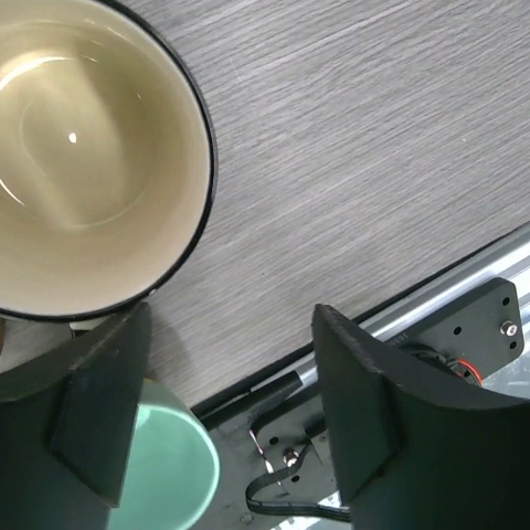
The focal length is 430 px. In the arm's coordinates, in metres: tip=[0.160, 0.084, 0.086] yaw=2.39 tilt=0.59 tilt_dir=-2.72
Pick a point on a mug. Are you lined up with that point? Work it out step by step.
Mug: pixel (51, 148)
Where the gripper would land: (194, 250)
Offset right in the image ≈ -0.060 m
Offset up in the image ≈ 0.053 m
Image right, in the arm's axes = (cos(yaw), sin(yaw)) = (cos(2.39), sin(2.39)) = (-0.731, 0.683)
Image up, in the arm's axes = (-sin(yaw), cos(yaw)) = (-0.683, -0.731)
Move = offset right · image right + offset up · image up = -0.060 · (-0.731, 0.683) + 0.053 · (-0.683, -0.731) = (0.008, -0.080) m
Goal = tip + move = (0.160, 0.084) + (0.008, -0.080) = (0.168, 0.004) m
Length of the move = √(0.008² + (-0.080)²) = 0.080 m
Lined up (within 0.02 m)? 0.080 ≥ 0.02, so no
